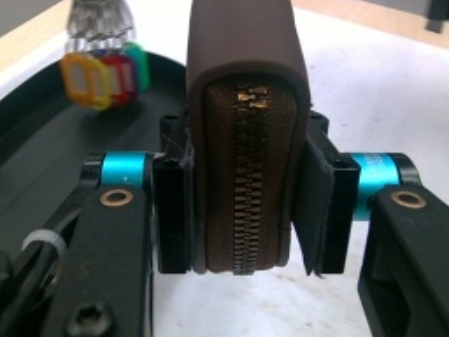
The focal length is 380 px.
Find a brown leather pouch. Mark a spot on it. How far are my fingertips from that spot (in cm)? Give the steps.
Where the fingertips would meet: pixel (239, 160), depth ≈ 11.4 cm
Brown leather pouch: pixel (246, 78), depth ≈ 7.6 cm
Forward = object depth - fingertip depth = 7.6 - 11.4 = -3.8 cm
Right of the fingertips ≈ -0.2 cm
Down from the fingertips ≈ -1.9 cm
Distance = sqrt(forward^2 + right^2 + down^2) = sqrt((-3.8)^2 + (-0.2)^2 + (-1.9)^2) = 4.3 cm
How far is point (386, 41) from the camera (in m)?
0.44
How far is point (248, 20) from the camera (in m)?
0.09
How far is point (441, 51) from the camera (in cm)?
43.7
